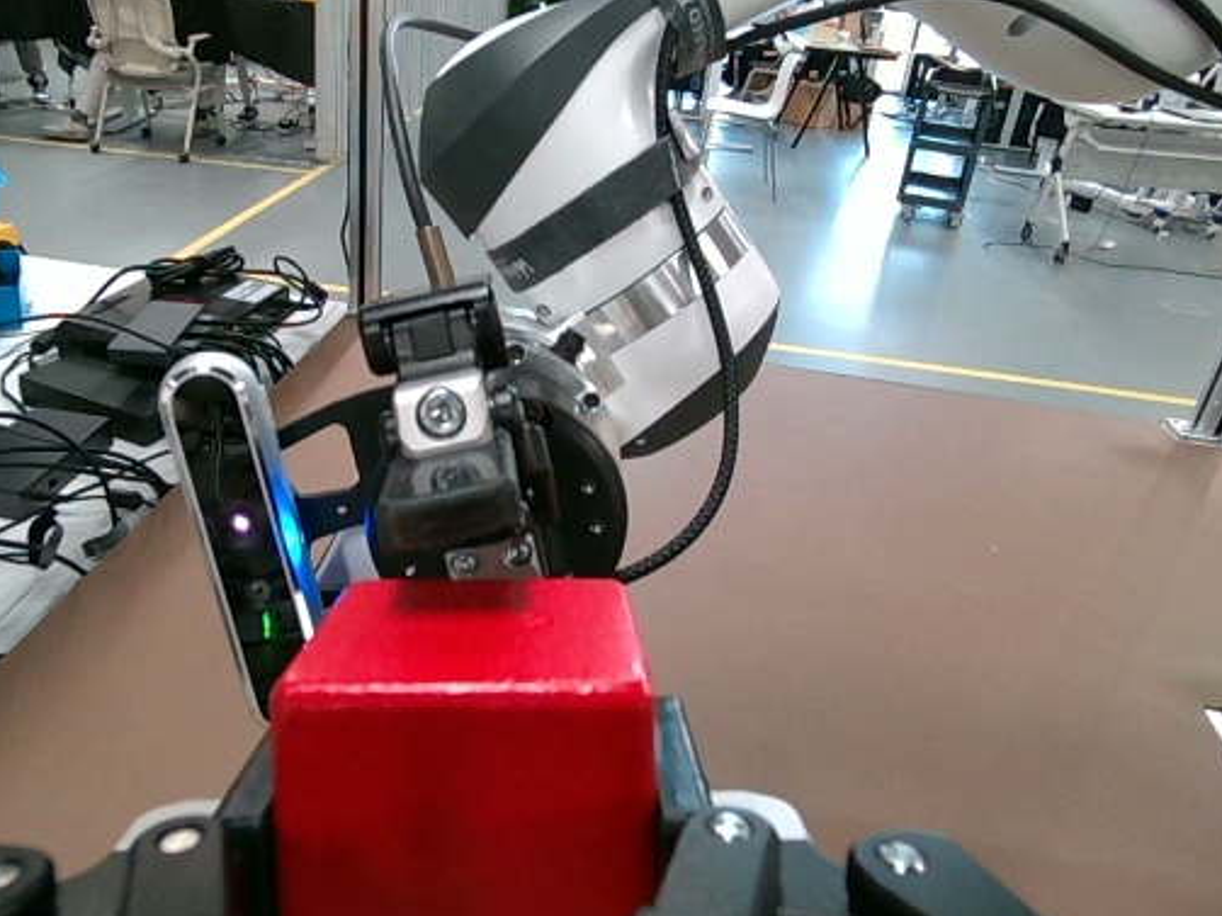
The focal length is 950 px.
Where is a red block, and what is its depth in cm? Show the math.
Location: (467, 781)
Endpoints: (275, 772), (654, 772)
Size in the image = 654 - 275 = 379 px
Real size: about 4.8 cm
Depth = focal length * real size / size in the image = 950 * 4.8 / 379 = 12.0 cm
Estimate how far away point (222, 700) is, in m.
0.686
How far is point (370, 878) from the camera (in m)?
0.117
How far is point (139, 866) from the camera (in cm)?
10.9
